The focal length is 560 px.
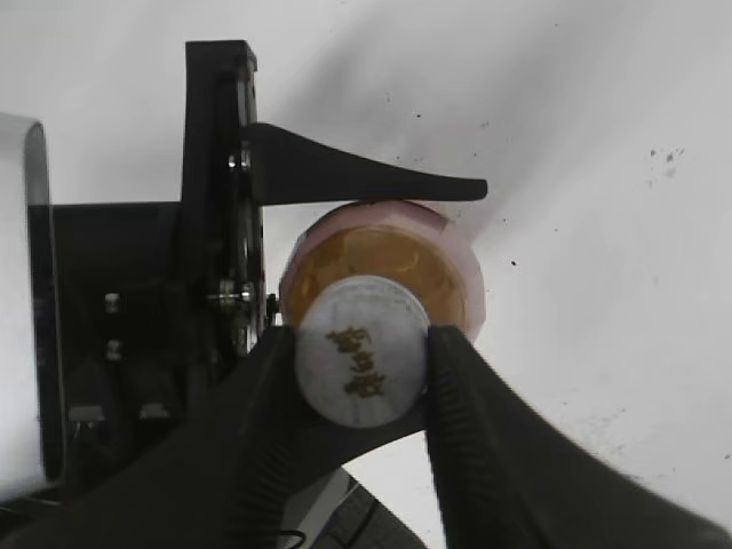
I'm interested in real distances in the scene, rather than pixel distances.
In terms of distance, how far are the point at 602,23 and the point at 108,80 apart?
270 millimetres

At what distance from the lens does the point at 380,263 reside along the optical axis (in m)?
0.13

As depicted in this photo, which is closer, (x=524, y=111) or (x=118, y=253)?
(x=118, y=253)

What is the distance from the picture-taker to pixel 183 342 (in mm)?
128

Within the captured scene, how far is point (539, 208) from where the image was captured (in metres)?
0.31

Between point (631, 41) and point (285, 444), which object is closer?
point (285, 444)

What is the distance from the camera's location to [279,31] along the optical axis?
30.7cm

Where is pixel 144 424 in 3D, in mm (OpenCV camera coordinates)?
(-57, 44, 144)

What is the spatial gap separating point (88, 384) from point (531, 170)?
24.3 cm

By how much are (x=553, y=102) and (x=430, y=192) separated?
0.18m

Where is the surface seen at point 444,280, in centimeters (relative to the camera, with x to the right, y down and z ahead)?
(1.8, 0.7, 13.5)

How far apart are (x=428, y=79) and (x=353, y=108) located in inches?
1.69

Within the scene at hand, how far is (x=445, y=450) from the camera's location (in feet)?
0.32

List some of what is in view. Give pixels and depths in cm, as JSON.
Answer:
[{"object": "cap", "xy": [364, 366], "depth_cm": 10.2}]

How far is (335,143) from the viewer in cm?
31.4

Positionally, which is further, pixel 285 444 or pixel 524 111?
pixel 524 111

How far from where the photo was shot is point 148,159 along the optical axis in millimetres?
327

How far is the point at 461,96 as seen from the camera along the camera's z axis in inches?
11.91
